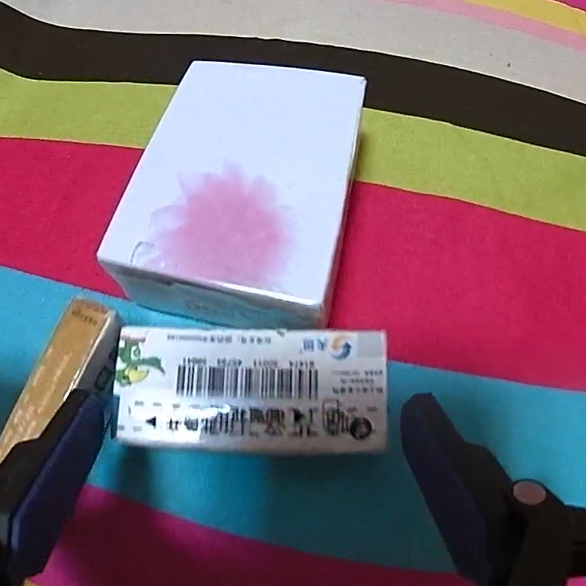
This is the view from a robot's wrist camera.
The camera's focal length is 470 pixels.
Q: Is the pink blot's width under 6 cm? Yes or no?
A: Yes.
Q: Checking: how far is the pink blot from my camera right now (centimeters)?
A: 12.7 cm.
